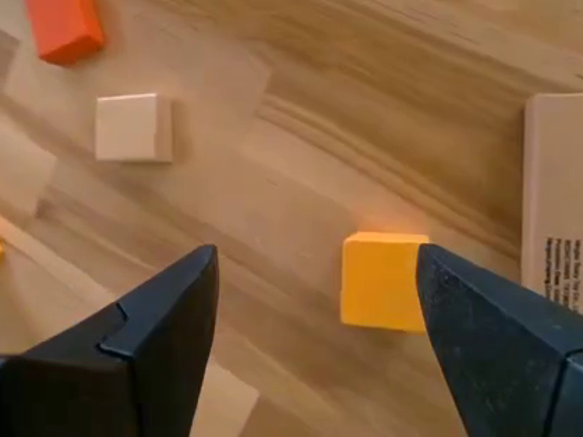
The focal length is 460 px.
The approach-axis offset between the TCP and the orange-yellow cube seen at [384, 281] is 0.050 m.
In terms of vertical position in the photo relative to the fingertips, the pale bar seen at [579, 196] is further up.
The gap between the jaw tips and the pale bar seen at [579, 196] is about 0.101 m.
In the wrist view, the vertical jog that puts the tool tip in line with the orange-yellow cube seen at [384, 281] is 0.037 m down.
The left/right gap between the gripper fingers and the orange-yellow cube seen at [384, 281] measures 0.028 m to the right.
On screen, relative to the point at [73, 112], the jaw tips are lower.
